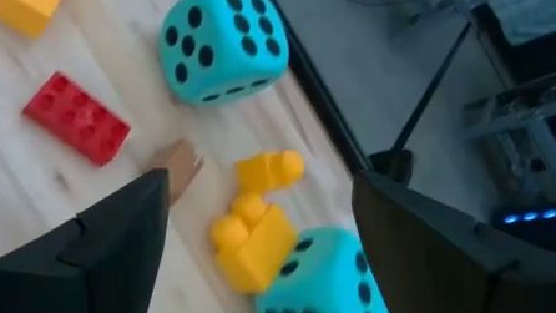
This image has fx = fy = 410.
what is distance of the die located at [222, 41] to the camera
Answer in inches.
~11.9 in
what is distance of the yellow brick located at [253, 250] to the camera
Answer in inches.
~12.3 in
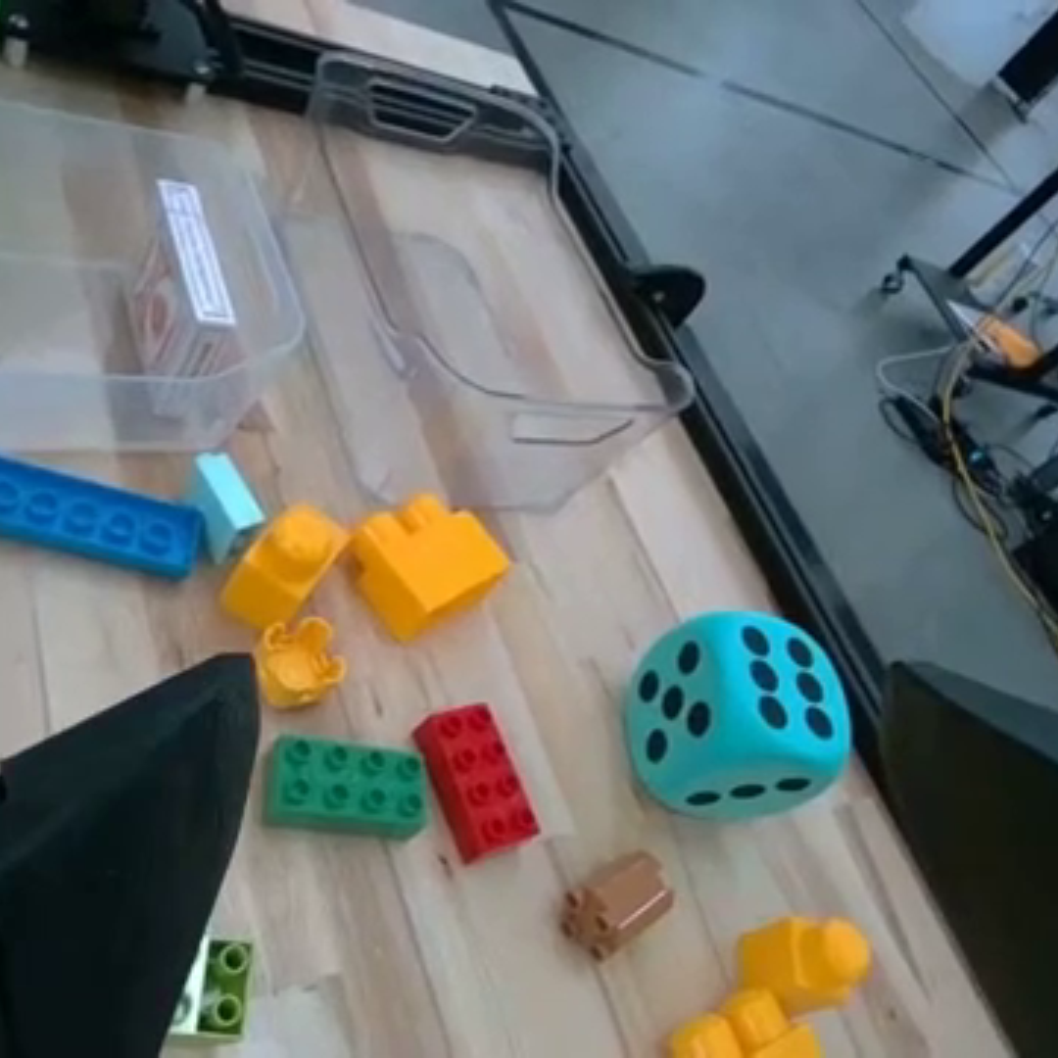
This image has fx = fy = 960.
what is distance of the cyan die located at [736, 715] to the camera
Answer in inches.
~17.3 in
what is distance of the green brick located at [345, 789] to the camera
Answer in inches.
~15.1 in
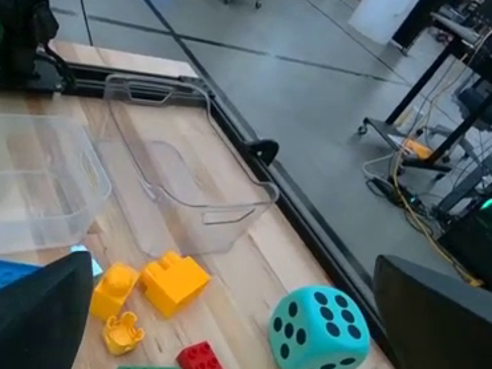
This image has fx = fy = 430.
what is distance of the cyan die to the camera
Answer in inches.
~17.5 in
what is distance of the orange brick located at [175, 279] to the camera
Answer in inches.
~19.0 in
